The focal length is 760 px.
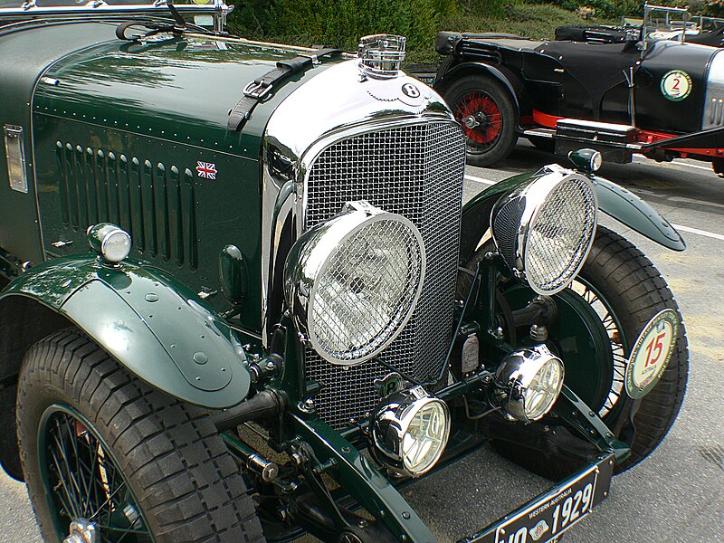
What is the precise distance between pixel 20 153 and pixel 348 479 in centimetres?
193

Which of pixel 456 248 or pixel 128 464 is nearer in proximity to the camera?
pixel 128 464

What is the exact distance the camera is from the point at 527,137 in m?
7.66

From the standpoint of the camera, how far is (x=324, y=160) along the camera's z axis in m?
1.99

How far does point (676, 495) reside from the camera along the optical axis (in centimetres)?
277

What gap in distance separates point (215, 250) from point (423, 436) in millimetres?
857

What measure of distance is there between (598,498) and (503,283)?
2.82ft

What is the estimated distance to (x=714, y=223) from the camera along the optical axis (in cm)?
617

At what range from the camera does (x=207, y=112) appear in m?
2.24

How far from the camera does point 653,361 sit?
2398 mm

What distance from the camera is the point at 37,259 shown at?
306 cm

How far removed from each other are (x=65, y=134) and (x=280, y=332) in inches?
49.8

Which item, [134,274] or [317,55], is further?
[317,55]

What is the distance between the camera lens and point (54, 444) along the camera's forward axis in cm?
202

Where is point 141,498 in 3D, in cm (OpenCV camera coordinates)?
(-48, 50, 167)

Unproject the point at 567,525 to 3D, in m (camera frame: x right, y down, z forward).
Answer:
(0.58, 0.72, 2.16)

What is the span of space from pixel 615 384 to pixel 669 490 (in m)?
0.44

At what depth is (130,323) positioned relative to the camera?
5.60 feet

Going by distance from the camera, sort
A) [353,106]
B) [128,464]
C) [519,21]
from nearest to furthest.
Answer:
[128,464] → [353,106] → [519,21]

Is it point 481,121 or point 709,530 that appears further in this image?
point 481,121

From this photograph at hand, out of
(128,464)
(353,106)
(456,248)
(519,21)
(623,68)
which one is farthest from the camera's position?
(519,21)

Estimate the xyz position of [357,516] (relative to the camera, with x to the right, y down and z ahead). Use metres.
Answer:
(-0.01, 0.62, 1.94)

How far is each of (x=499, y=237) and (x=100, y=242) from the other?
1.18 meters
